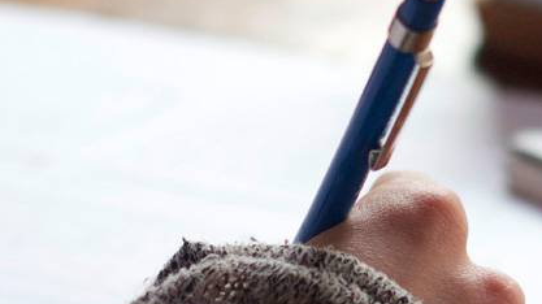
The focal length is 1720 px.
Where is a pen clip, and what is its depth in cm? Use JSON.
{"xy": [402, 114], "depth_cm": 45.6}
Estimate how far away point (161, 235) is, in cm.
63.9
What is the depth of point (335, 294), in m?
0.42
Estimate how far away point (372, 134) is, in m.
0.45
